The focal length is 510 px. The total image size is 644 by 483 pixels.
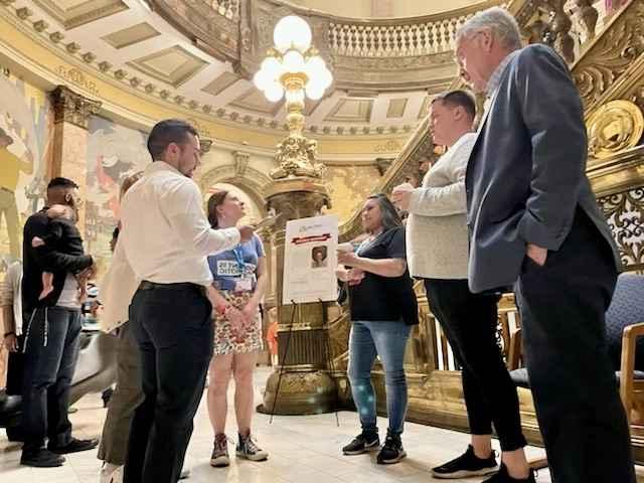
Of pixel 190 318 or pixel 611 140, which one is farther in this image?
pixel 611 140

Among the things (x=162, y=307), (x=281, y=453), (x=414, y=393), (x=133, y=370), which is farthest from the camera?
(x=414, y=393)

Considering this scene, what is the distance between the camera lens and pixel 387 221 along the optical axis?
318 cm

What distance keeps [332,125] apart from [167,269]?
41.6 feet

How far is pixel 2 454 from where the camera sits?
3.42m

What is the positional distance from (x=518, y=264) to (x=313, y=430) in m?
2.94

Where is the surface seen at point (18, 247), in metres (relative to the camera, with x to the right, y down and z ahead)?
(-4.79, 0.09, 7.98)

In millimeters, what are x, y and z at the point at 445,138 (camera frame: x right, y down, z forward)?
(609, -509, 2494)

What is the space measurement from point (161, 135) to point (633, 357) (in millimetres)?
2117

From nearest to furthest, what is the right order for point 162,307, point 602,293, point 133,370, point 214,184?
point 602,293, point 162,307, point 133,370, point 214,184

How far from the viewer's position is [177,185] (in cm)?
199

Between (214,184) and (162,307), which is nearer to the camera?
(162,307)

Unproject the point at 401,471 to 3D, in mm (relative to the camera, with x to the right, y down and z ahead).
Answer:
(414, 1189, 2613)

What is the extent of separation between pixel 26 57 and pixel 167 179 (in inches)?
326

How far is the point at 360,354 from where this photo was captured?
317cm

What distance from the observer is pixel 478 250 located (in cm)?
143

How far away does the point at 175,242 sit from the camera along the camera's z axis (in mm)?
1971

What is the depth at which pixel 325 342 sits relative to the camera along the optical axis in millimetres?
4844

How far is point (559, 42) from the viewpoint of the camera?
10.6ft

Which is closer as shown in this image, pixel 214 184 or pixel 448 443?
pixel 448 443

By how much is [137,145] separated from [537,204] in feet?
35.8

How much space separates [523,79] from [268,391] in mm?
4033

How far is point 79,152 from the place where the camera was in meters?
9.52
